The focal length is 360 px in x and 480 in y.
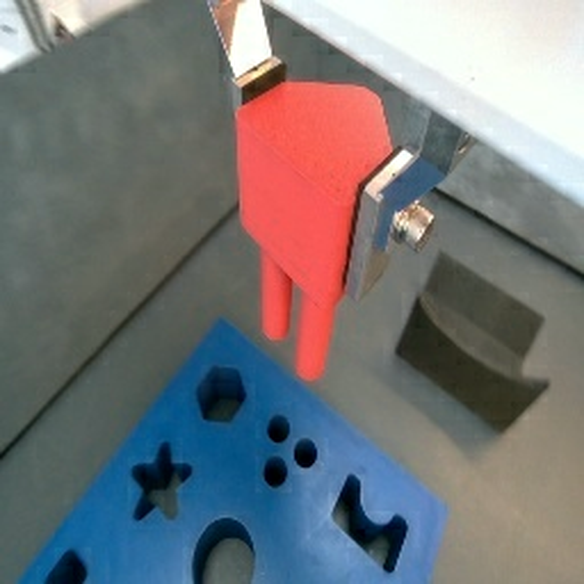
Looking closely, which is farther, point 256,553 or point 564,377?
point 564,377

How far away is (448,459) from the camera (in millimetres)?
339

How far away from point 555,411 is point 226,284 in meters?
0.369

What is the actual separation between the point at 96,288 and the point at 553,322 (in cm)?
51.9

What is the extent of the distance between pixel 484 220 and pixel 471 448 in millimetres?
267

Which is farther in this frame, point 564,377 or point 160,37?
point 160,37

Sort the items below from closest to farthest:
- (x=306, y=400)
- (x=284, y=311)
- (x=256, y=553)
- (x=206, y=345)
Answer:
(x=284, y=311) < (x=256, y=553) < (x=306, y=400) < (x=206, y=345)

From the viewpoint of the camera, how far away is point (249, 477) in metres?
0.275

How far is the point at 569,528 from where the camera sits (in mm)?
314

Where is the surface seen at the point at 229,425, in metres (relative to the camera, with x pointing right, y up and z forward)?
(-0.046, -0.081, 0.294)

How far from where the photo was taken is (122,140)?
391mm

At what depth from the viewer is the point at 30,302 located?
33.5 cm

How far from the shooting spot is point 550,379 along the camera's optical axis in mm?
384

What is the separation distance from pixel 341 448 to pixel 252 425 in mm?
74

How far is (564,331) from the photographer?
415mm

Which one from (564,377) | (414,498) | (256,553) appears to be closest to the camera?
(256,553)

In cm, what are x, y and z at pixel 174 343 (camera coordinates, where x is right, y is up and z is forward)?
(-12.0, -4.0, 38.6)

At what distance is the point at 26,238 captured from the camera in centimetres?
33.4

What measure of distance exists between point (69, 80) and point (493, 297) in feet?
1.585

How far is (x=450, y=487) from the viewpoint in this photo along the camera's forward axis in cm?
32.7

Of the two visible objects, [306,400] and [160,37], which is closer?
[306,400]

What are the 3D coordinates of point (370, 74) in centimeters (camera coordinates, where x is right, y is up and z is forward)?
(13.3, 25.6, 55.1)

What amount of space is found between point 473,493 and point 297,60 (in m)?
0.497
